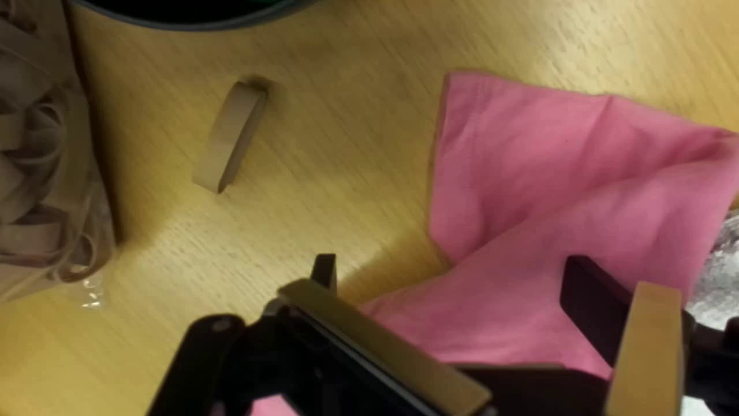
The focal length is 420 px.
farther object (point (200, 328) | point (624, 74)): point (624, 74)
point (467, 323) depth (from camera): 7.2 in
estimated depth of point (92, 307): 9.5 in
